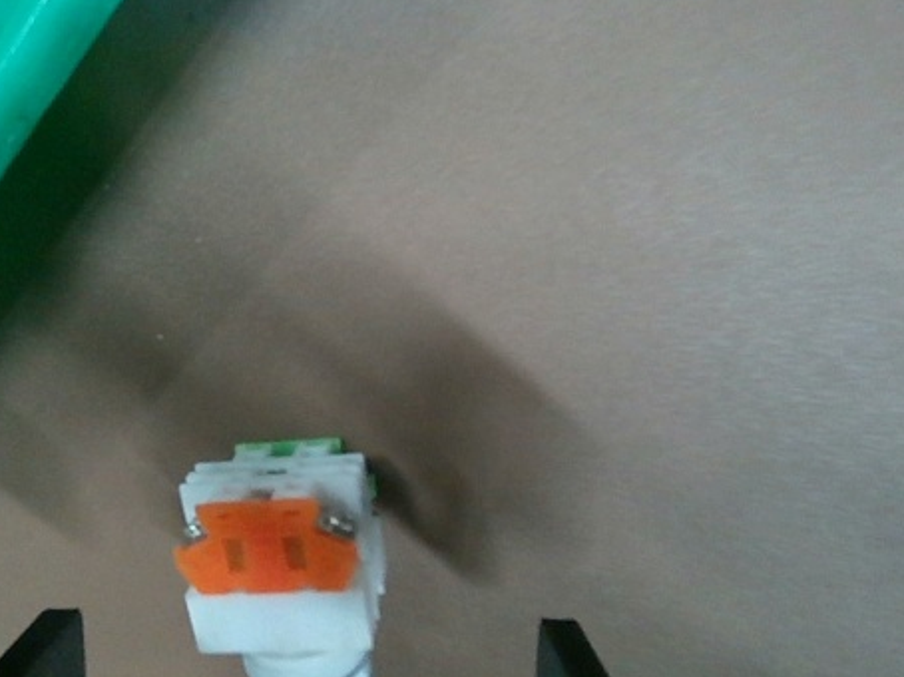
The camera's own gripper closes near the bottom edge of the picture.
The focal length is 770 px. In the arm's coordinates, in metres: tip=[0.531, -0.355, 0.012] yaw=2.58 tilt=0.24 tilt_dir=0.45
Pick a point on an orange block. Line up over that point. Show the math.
Orange block: at (267, 542)
Spot straight below the gripper: (312, 662)
Gap right in the picture ~ -0.006 m
Gap up in the picture ~ 0.033 m
Picture right, in the arm's axes = (cos(yaw), sin(yaw)) = (cos(2.58), sin(2.58)) = (-0.846, 0.533)
Picture up, in the arm's axes = (-sin(yaw), cos(yaw)) = (-0.533, -0.846)
Move = gap right * picture right + gap up * picture up = -0.006 * (-0.846, 0.533) + 0.033 * (-0.533, -0.846) = (-0.013, -0.031) m
New position = tip + move = (0.531, -0.355) + (-0.013, -0.031) = (0.518, -0.386) m
Length of the move = sqrt((-0.013)**2 + (-0.031)**2) = 0.034 m
Lined up already (within 0.02 m)? 0.034 >= 0.02, so no
